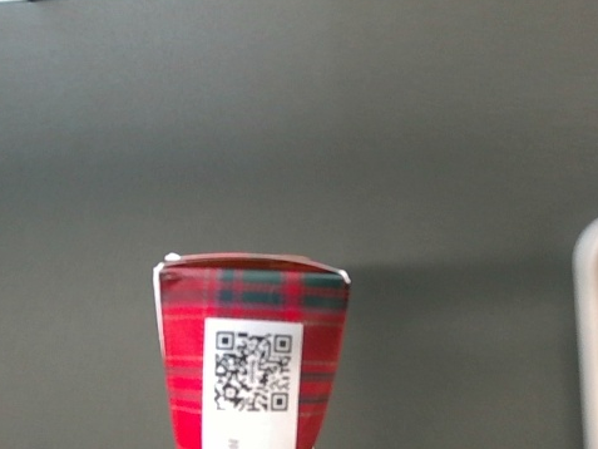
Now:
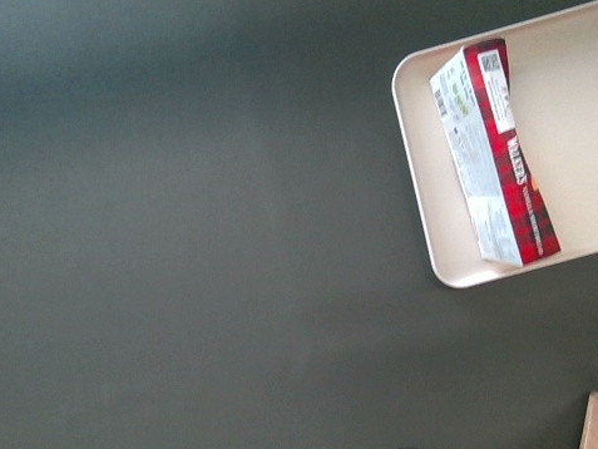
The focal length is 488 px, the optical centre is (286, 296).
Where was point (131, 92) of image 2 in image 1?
[151, 211]
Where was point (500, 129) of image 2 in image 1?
out of view
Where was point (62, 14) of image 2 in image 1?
[56, 73]
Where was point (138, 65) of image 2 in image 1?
[170, 171]
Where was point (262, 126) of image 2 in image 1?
[360, 295]
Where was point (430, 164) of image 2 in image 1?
out of view
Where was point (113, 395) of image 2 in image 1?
out of view
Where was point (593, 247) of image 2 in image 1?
out of view
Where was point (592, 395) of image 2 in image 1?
out of view
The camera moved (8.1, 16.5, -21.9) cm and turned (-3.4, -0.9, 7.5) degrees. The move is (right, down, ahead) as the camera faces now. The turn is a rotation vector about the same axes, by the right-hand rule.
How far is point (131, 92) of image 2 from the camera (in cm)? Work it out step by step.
Same point in image 1: (151, 211)
Lens distortion: small
Without the rotation = (151, 211) rotated by (3.4, 0.9, -7.5) degrees = (146, 199)
Shift in y = 199 - 92 = 107 px
Pixels from centre = 199 - 296 = -97 px
Depth = (focal length * move down - pixels from centre * move ahead) / shift = (488 * 16.5 - (-97) * (-21.9)) / 107 = (8052 - 2124.3) / 107 = 5927.7 / 107 = 55.4 cm
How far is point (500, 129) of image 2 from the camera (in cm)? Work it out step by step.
Same point in image 1: out of view, so can't triangulate
Estimated depth ~ 44.8 cm
